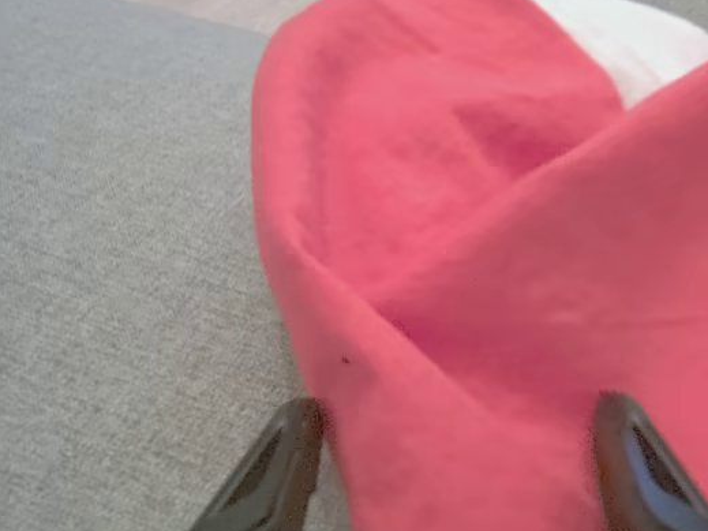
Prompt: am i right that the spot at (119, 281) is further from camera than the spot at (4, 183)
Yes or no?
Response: No

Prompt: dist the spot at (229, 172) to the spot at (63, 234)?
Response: 43 millimetres

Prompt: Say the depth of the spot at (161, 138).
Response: 200 millimetres

